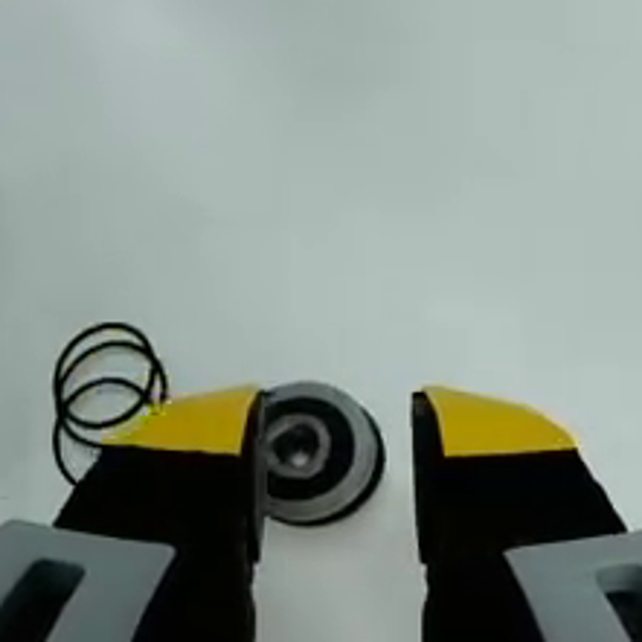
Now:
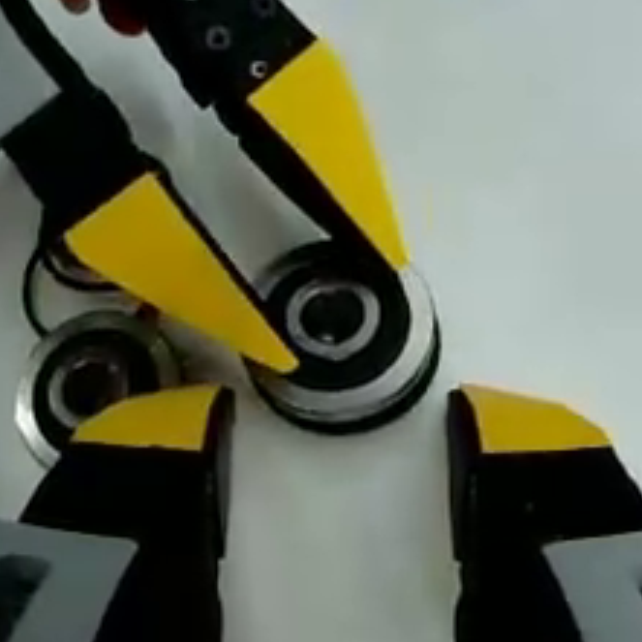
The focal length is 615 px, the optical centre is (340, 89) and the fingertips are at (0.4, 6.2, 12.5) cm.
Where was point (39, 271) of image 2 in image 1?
[62, 436]
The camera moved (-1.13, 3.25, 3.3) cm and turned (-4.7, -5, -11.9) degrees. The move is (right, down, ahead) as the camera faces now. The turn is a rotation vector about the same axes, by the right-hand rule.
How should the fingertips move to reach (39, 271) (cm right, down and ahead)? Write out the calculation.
Same point in image 1: (62, 436)
Lens distortion: too large to triangulate
Depth ~ 15.6 cm
Right of the camera ~ -8.6 cm
Down from the camera ~ 5.2 cm
From the fingertips = (right, down, depth) - fingertips = (-8.6, 5.2, 15.6) - (0.4, 6.2, 12.5) = (-9.0, -1.0, 3.1) cm
Between the fingers? no
